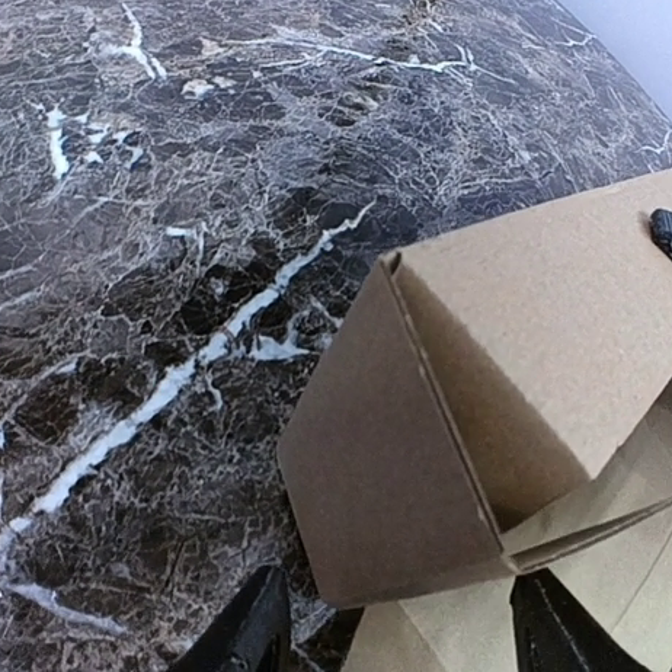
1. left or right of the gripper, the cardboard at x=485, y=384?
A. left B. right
B
